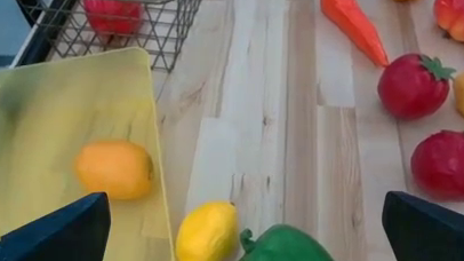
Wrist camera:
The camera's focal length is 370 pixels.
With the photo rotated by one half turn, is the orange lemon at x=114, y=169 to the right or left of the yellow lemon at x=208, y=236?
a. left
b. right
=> b.
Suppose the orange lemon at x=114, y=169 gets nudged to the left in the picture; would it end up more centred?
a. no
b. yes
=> a.
